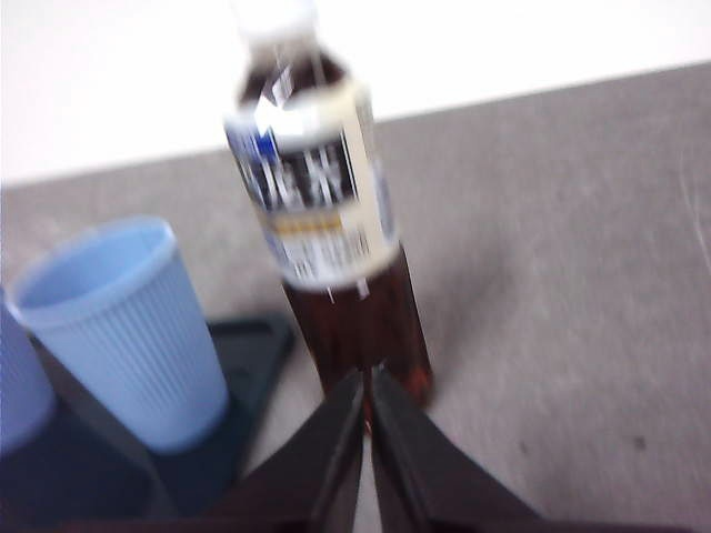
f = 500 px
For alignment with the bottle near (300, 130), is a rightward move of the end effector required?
no
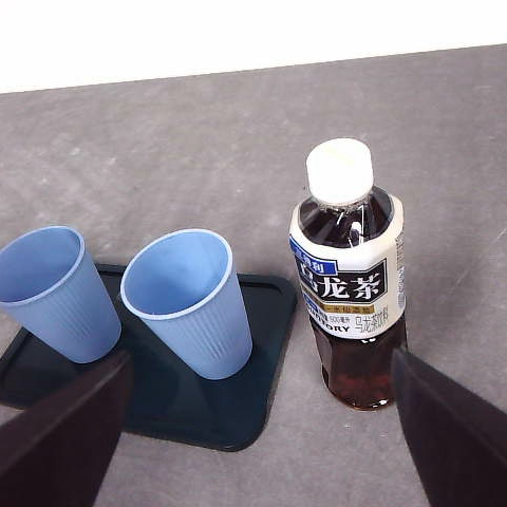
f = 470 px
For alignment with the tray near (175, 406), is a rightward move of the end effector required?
no
